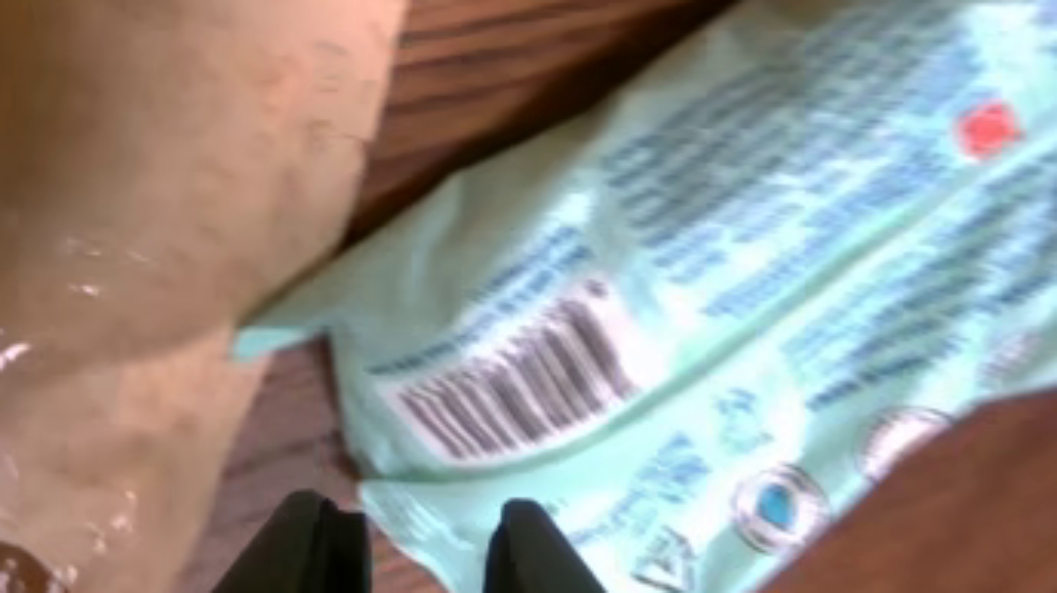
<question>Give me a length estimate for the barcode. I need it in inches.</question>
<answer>approx. 1.0 inches</answer>
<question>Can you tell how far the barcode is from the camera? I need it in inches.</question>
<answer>approx. 4.4 inches</answer>
